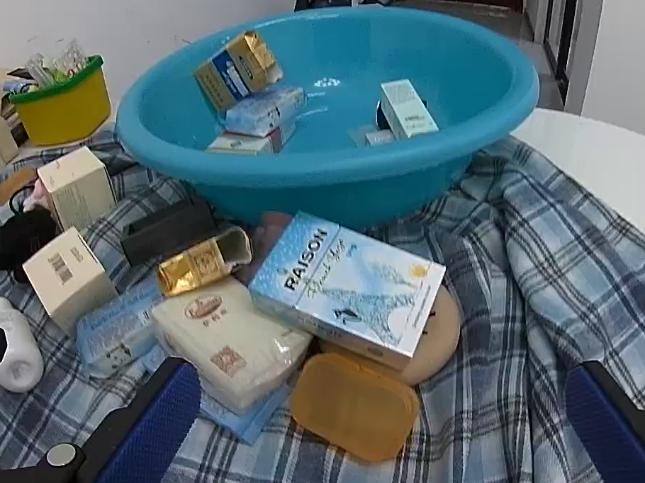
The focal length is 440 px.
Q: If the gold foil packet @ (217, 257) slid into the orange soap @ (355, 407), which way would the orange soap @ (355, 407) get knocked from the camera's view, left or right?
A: Right
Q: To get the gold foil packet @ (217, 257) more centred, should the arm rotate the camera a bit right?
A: No
